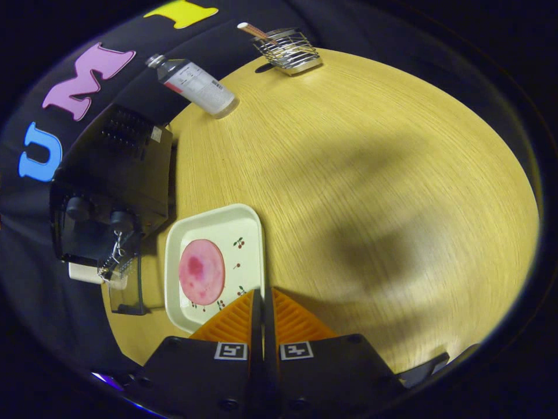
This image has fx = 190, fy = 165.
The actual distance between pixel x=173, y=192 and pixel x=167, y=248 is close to 12.4 cm.
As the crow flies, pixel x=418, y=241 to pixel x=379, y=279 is 4.3 cm.
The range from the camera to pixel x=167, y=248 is 20.9 cm.
